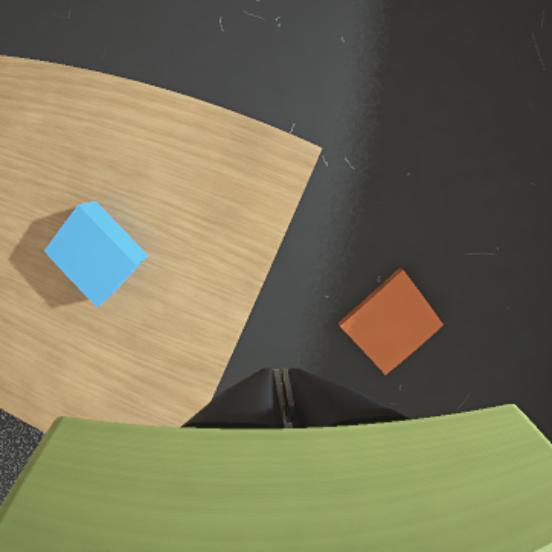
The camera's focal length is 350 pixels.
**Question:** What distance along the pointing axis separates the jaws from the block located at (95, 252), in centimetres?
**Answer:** Close to 10.7 cm.

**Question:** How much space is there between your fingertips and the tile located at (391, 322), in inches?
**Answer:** About 6.2 in straight-line.

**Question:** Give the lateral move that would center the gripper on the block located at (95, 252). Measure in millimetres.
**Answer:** My estimate is 112 mm to the left.

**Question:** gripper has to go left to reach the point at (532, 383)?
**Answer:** Nope.

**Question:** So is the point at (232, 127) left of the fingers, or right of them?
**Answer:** Left, as far as I can tell.

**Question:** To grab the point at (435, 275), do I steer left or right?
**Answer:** Right, judging by the image.

